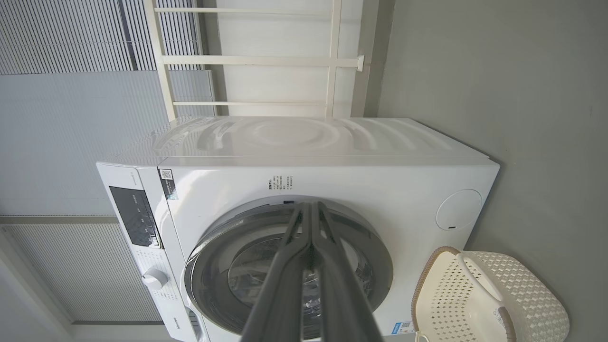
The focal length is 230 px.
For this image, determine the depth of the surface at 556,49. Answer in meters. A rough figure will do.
roughly 0.36 meters

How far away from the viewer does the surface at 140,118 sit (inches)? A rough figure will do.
roughly 45 inches

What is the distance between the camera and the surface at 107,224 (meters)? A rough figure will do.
roughly 1.37 meters

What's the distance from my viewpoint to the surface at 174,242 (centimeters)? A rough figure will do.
roughly 46 centimeters

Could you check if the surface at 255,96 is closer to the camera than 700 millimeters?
no

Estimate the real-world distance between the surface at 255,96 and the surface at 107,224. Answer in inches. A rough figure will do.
roughly 47 inches

